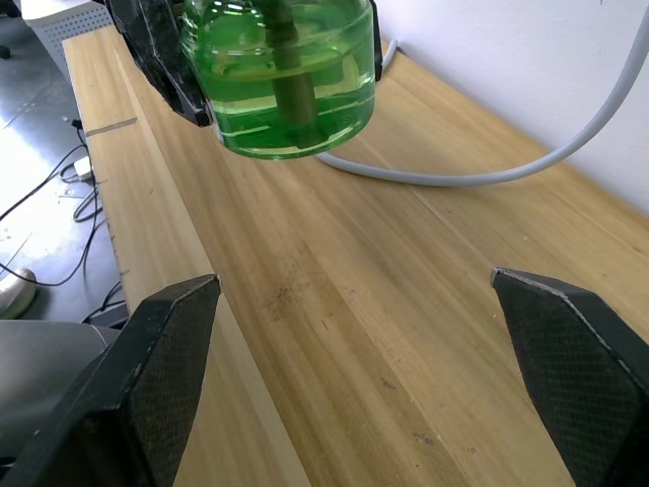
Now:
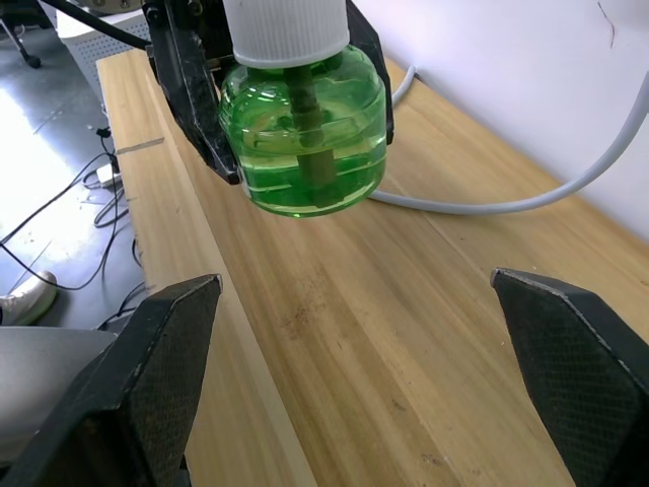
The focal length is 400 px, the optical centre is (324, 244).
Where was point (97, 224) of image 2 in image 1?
[77, 218]
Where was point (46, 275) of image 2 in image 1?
[24, 272]
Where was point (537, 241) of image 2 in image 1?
[527, 212]
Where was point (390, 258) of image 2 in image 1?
[376, 233]
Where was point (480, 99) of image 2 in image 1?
[464, 71]
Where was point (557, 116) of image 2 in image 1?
[544, 83]
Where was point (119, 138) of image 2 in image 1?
[88, 120]
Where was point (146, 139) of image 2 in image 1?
[117, 120]
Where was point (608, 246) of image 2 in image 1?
[599, 214]
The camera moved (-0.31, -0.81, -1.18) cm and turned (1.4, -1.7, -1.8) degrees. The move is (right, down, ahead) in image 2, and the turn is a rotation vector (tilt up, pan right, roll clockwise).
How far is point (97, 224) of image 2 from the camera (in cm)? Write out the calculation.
Match in image 1: (77, 218)
Lens distortion: small
With the camera's turn undone = (77, 218) rotated by (-1.4, 1.7, 1.8) degrees = (94, 221)
Disparity in x = 94 - 97 = -3 px, too small to triangulate
Depth: about 122.3 cm
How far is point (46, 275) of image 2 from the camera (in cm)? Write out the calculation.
Match in image 1: (24, 272)
Lens distortion: small
With the camera's turn undone = (24, 272) rotated by (-1.4, 1.7, 1.8) degrees = (41, 272)
Disparity in x = 41 - 46 = -5 px, too small to triangulate
Depth: about 108.7 cm
